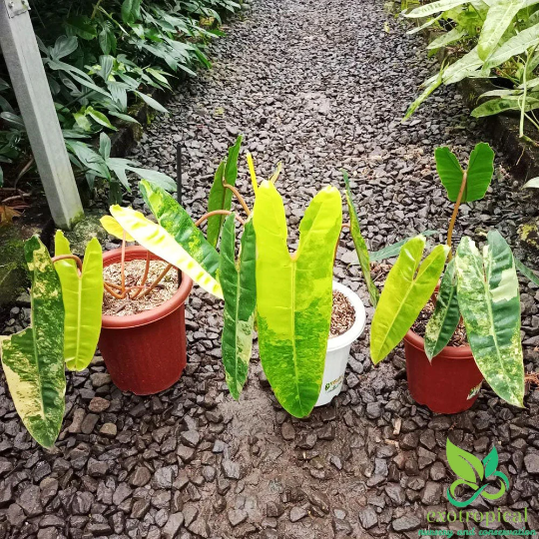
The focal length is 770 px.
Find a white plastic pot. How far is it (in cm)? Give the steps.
Location: (340, 349)
Edges: (322, 405), (355, 293)
Size in pixels = √((355 − 322)² + (405 − 293)²) = 117 px
True size ≈ 20.5 cm
Depth = focal length × true size ÷ size in pixels = 770 × 20.5 ÷ 117 = 134.9 cm
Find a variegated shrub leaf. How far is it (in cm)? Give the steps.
Location: (294, 294)
Edges: (274, 187), (292, 414)
Size in pixels = √((292 − 274)² + (414 − 187)²) = 228 px
True size ≈ 30.0 cm
Depth = focal length × true size ÷ size in pixels = 770 × 30.0 ÷ 228 = 101.3 cm
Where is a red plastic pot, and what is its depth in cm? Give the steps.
Location: (145, 337)
Edges: (145, 250), (145, 393)
Size in pixels = 393 − 250 = 143 px
True size ≈ 25.7 cm
Depth = focal length × true size ÷ size in pixels = 770 × 25.7 ÷ 143 = 138.4 cm
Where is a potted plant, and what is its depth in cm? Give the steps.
Location: (453, 304)
Edges: (451, 412), (477, 145)
Size in pixels = √((477 − 451)² + (412 − 145)²) = 268 px
True size ≈ 40.5 cm
Depth = focal length × true size ÷ size in pixels = 770 × 40.5 ÷ 268 = 116.4 cm
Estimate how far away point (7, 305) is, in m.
1.627
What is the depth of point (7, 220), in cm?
175.1
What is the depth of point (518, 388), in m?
1.099
